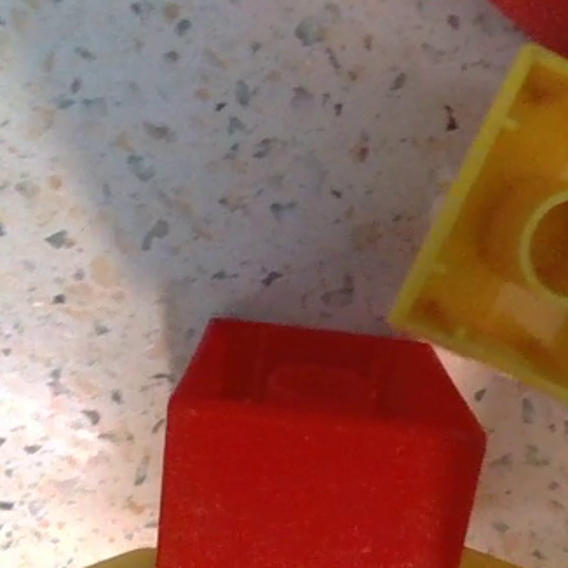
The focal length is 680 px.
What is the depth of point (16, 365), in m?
0.101
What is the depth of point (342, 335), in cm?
9.4
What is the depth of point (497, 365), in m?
0.074
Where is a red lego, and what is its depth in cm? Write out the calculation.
Pixel: (326, 448)
Opposite edges: (160, 513), (461, 548)
Size in pixels = sqrt((461 - 160)**2 + (548 - 513)**2) = 303 px
Physical size ~ 3.0 cm
Depth = focal length * physical size / size in pixels = 680 * 3.0 / 303 = 6.7 cm
